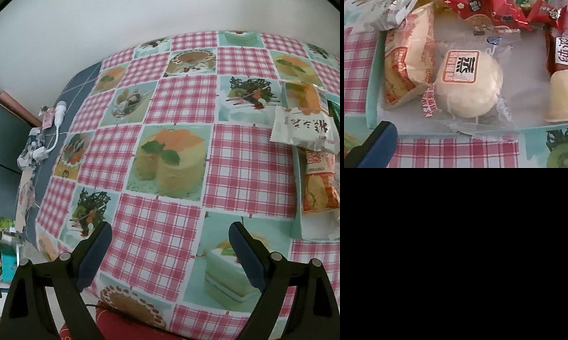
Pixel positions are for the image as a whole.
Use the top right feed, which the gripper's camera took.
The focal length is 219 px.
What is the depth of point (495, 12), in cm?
17.9
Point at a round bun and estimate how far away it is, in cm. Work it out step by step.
Location: (468, 86)
Opposite edges: (457, 116), (480, 50)
Span in the image = √((480 − 457)² + (116 − 50)²) = 70 px
Actual span ≈ 5.3 cm
Distance from the camera = focal length × actual span / span in the image = 219 × 5.3 / 70 = 16.6 cm
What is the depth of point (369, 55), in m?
0.24
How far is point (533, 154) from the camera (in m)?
0.17
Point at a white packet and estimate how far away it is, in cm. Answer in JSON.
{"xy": [390, 8], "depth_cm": 18.2}
